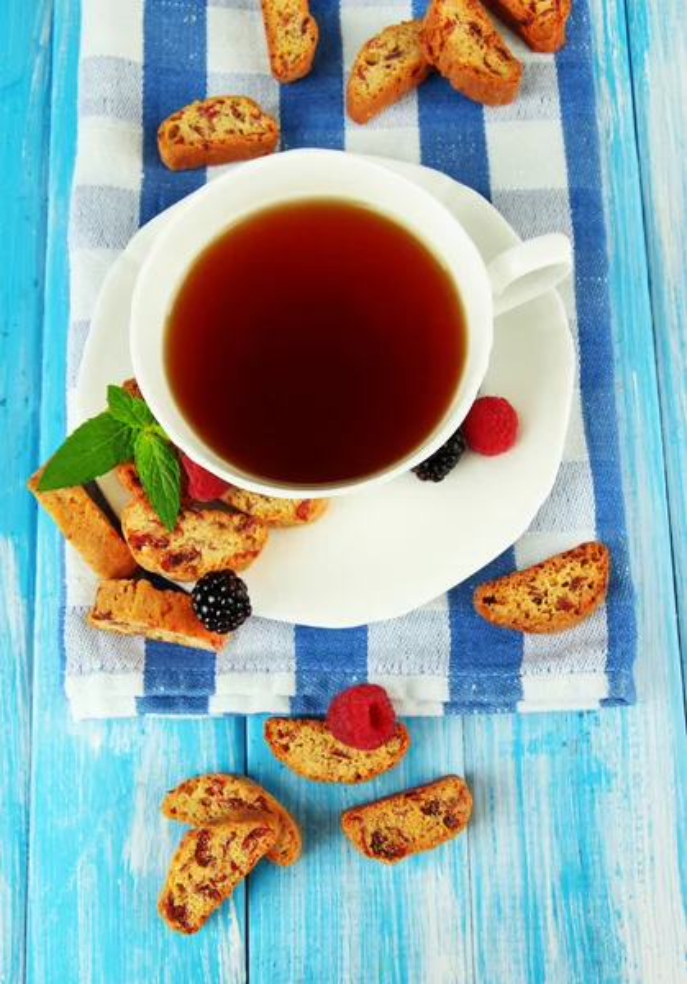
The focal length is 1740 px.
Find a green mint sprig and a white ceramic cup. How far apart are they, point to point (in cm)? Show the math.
Green mint sprig: at (117, 450), depth ≈ 51.6 cm
White ceramic cup: at (358, 189), depth ≈ 50.6 cm
Offset across the image ≈ 10.4 cm
Depth offset = 51.6 − 50.6 = 1.0 cm
Distance = √(offset across the image² + depth offset²) = √(10.4² + 1.0²) = 10.4 cm
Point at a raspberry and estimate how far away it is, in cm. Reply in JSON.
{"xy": [363, 717], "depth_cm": 54.7}
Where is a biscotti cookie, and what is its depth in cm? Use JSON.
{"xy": [328, 751], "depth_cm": 56.7}
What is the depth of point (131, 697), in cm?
55.6
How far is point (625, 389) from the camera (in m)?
0.592
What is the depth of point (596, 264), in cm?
56.8
